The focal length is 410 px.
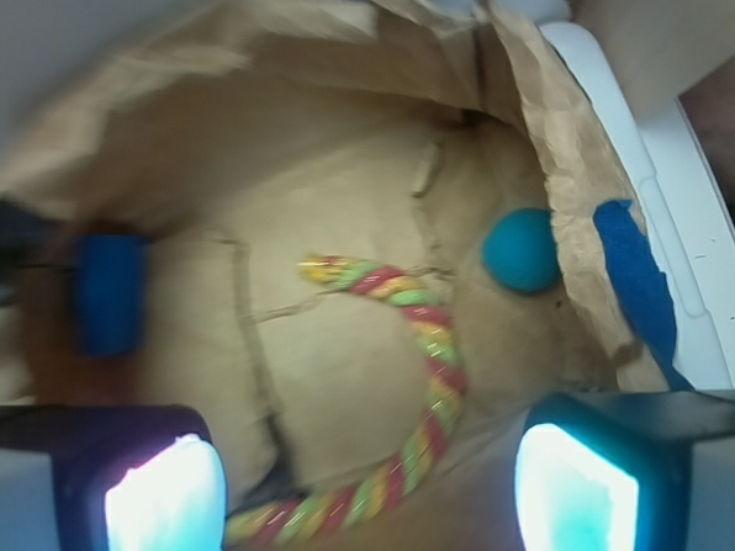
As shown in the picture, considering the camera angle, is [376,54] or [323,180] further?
[323,180]

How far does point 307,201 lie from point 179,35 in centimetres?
9.8

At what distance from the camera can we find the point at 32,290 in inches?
5.75

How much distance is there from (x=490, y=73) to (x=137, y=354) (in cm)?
21.5

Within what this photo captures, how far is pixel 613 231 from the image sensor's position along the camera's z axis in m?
0.12

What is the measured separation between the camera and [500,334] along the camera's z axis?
0.695 feet

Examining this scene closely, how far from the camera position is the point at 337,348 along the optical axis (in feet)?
0.70

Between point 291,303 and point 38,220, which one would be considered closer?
point 38,220

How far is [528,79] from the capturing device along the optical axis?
0.380 feet

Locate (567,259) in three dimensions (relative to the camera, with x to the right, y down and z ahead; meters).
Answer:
(0.059, -0.005, 0.119)

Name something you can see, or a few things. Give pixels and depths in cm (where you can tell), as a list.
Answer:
- rope [438, 359]
- teal-blue ball [522, 249]: 18.9 cm

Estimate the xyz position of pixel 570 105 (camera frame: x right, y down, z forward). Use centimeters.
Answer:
(5.7, -4.8, 11.4)

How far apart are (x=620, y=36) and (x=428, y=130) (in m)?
0.11

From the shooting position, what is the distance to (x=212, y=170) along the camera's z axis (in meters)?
0.21

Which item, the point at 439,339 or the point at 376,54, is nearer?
the point at 376,54

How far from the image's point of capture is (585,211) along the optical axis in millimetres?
116

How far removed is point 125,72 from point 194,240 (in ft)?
0.32

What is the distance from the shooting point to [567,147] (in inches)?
4.54
